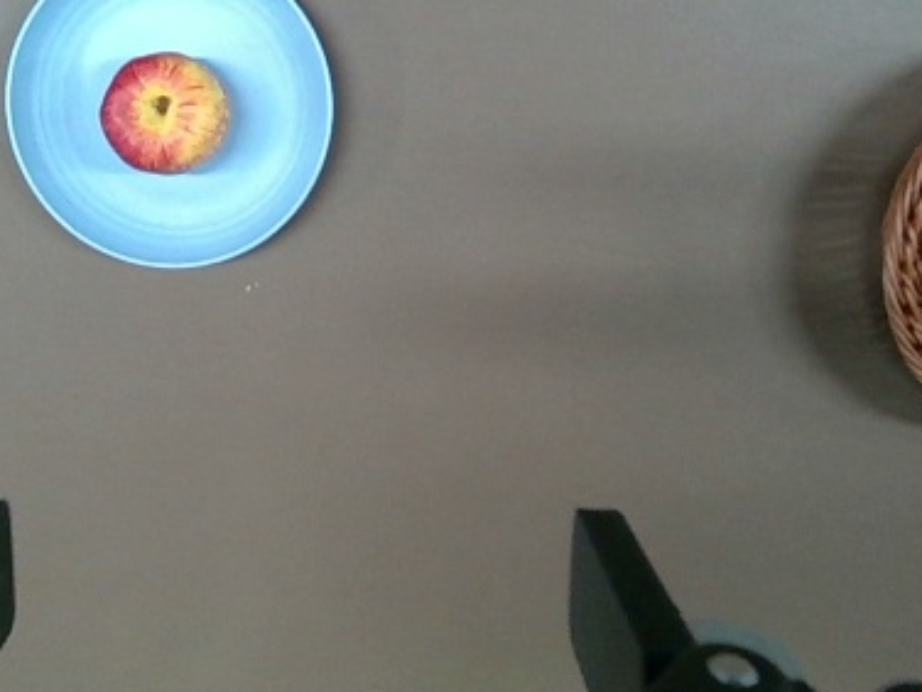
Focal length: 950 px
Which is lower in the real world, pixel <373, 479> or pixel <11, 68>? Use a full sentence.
Of pixel <373, 479> and pixel <11, 68>, pixel <373, 479> is lower.
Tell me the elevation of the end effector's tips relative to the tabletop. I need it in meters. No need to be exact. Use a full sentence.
The tool tip's height over the tabletop is 0.45 metres.
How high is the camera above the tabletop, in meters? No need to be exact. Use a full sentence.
The camera is 0.60 metres above the tabletop.
